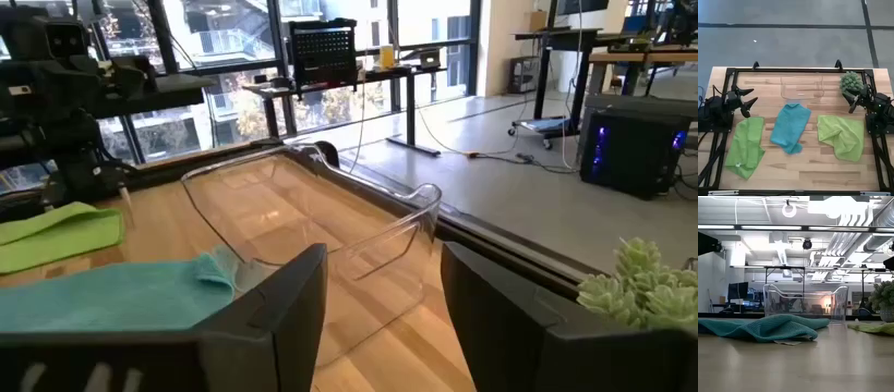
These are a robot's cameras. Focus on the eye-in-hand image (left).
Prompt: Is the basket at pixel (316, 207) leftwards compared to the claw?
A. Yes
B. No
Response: A

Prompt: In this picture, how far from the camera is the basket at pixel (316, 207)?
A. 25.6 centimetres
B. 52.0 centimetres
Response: B

